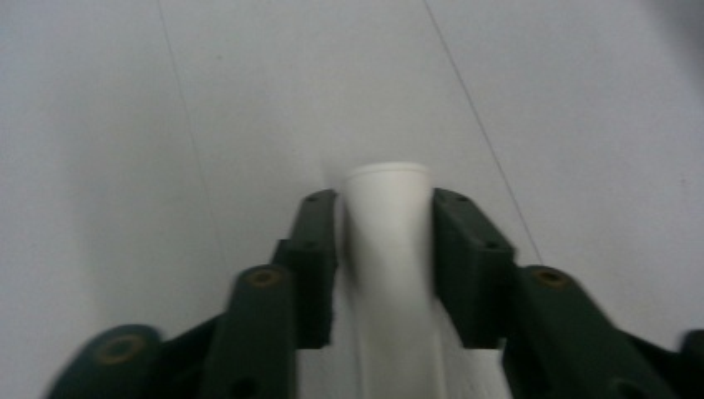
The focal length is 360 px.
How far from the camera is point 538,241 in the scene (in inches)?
4.35

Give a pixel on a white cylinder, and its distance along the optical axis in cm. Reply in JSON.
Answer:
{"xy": [386, 195], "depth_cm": 8.6}

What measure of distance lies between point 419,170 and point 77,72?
122mm

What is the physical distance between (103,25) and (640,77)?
18.7 cm

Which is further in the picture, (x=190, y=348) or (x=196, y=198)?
(x=196, y=198)

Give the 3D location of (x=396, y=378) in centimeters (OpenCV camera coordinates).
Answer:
(1.0, 4.0, 8.1)

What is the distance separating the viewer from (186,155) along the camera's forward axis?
0.383ft

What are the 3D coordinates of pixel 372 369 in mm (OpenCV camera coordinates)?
(5, 40, 83)

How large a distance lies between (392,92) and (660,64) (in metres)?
0.09

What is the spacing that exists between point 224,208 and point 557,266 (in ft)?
0.34

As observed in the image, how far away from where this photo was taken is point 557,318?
0.184 feet

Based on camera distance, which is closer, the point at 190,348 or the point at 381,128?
the point at 190,348

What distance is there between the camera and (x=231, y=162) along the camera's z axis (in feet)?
0.38

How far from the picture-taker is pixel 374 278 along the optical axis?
3.33 inches

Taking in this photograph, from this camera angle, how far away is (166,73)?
0.403 feet

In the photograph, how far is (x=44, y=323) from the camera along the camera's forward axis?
4.19 inches

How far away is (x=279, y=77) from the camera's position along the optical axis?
122mm

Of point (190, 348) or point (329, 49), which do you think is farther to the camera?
point (329, 49)
